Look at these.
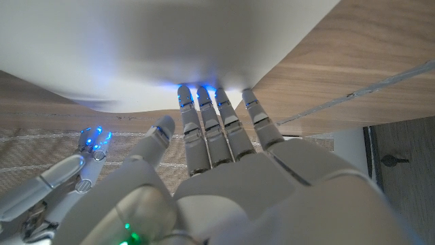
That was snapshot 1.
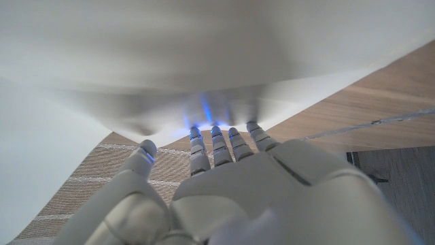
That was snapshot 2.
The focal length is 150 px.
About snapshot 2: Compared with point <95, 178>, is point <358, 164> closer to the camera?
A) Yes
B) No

B

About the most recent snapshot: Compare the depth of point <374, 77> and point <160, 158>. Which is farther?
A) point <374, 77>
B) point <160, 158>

B

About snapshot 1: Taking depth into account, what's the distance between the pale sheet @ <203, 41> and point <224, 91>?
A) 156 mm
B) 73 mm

B

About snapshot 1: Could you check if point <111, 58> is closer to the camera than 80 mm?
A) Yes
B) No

B

